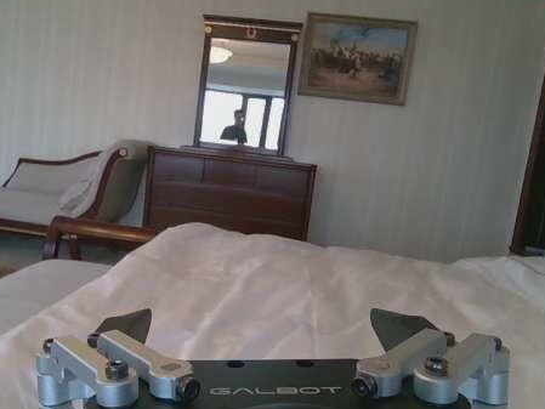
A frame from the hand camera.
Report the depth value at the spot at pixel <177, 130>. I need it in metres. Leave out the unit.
3.66
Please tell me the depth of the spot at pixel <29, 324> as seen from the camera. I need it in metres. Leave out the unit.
0.68
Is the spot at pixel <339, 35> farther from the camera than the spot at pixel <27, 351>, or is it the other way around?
spot at pixel <339, 35>
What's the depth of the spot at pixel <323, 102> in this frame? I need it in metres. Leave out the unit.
3.63
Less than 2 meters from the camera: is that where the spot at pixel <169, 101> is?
no
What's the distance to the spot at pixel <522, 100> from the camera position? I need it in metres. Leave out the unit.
3.61
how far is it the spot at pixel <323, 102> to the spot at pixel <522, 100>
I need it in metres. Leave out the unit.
1.43
